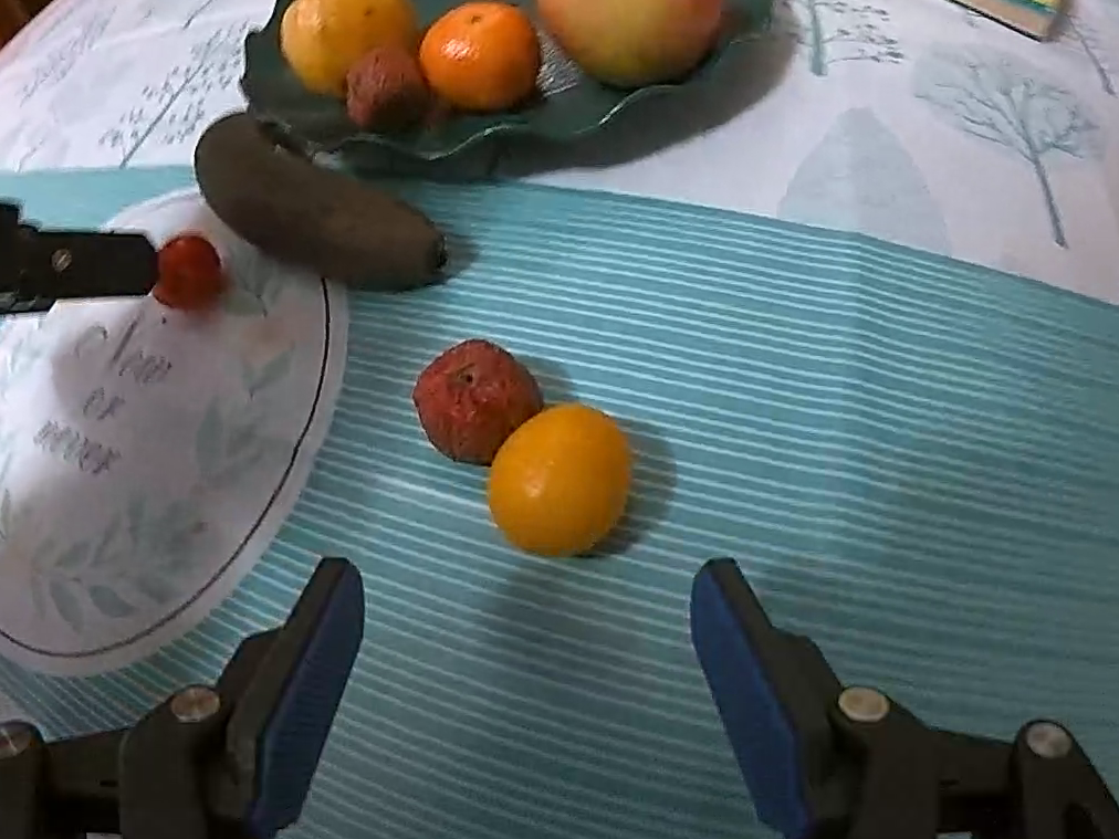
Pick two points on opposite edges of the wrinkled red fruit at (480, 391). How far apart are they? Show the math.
Physical span ≈ 2.9 cm
Edges: (431, 443), (513, 357)
Span in the image = √((513 - 431)² + (443 - 357)²) = 119 px
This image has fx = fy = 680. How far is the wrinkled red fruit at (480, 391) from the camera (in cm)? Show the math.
Depth = focal length × physical span / span in the image = 680 × 2.9 / 119 = 16.6 cm
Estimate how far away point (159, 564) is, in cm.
18.0
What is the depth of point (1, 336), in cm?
24.9
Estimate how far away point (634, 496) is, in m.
0.167
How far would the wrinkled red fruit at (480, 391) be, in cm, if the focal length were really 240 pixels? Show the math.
Depth = focal length × physical span / span in the image = 240 × 2.9 / 119 = 5.8 cm
